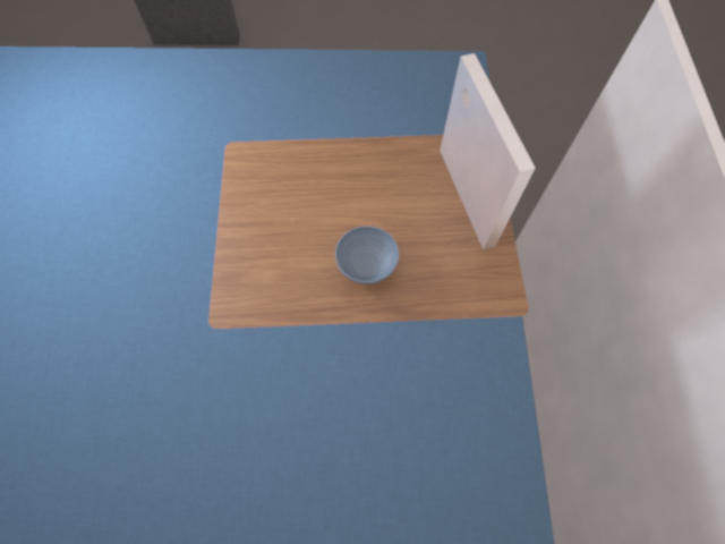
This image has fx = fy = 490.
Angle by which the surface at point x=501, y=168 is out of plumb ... 0°
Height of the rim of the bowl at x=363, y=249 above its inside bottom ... 1.4 in
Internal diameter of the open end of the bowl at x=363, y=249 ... 3.6 in
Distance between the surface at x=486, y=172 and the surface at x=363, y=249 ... 8.5 in
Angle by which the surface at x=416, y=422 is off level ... 0°
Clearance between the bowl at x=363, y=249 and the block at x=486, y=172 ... 5.4 in
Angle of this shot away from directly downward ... 26°
